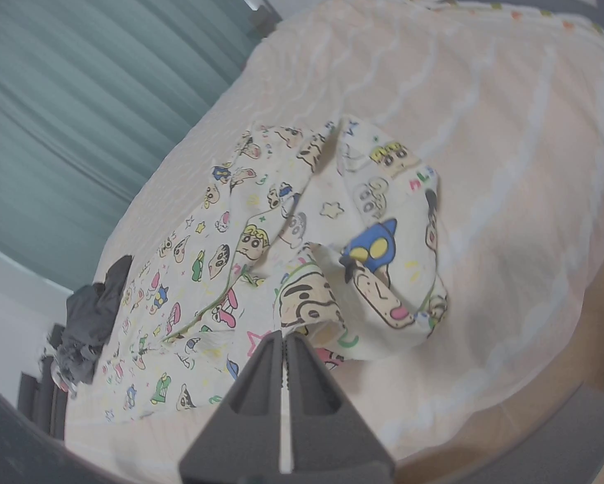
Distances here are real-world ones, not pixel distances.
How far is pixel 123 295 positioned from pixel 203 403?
502 mm

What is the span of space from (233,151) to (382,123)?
0.33 meters

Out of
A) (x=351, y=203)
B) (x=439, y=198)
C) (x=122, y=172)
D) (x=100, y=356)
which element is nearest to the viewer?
(x=439, y=198)

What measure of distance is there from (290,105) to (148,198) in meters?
0.85

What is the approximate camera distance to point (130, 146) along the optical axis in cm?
119.3

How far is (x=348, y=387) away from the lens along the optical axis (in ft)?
0.43

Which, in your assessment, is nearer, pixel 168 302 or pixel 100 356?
pixel 168 302

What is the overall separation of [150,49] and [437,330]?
1822 mm

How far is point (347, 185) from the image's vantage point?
0.20 meters

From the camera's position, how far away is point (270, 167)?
0.977 feet

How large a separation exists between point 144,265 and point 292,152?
425 mm

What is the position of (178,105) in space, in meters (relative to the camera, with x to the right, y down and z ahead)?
(-0.867, -0.967, 1.180)

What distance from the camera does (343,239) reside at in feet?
0.59

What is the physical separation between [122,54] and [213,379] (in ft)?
5.94

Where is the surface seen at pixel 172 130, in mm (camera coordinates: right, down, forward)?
(-955, -818, 1275)

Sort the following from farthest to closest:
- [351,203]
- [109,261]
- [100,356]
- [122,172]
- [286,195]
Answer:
[122,172] > [109,261] > [100,356] > [286,195] > [351,203]

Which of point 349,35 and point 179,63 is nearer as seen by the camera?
point 349,35

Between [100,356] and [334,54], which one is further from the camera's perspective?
[100,356]

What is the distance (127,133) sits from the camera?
1.13 meters

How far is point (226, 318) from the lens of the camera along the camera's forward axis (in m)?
0.21

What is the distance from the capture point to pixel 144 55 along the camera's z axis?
847 mm

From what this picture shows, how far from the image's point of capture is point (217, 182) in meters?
0.36

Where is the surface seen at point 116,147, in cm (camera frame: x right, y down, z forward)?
(-138.1, -68.2, 113.9)
